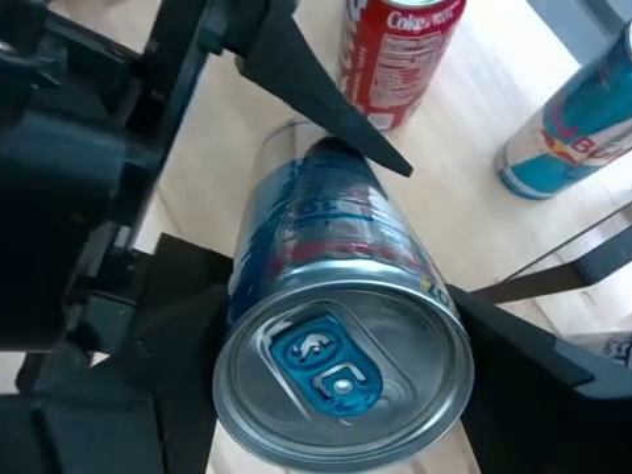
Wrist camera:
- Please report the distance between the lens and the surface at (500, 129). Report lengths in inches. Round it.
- About 13 inches
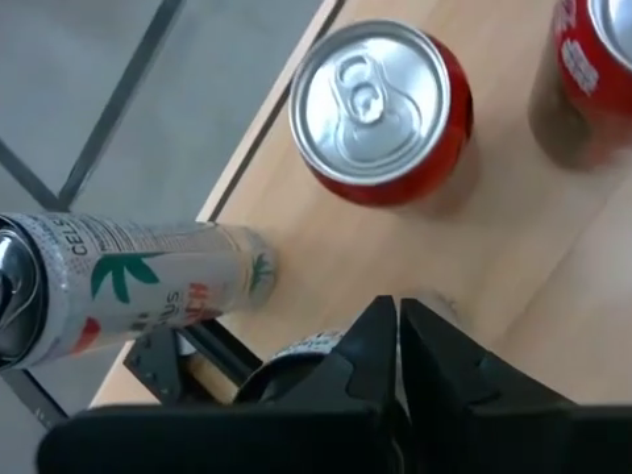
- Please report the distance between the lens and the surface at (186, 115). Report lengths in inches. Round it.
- About 56 inches
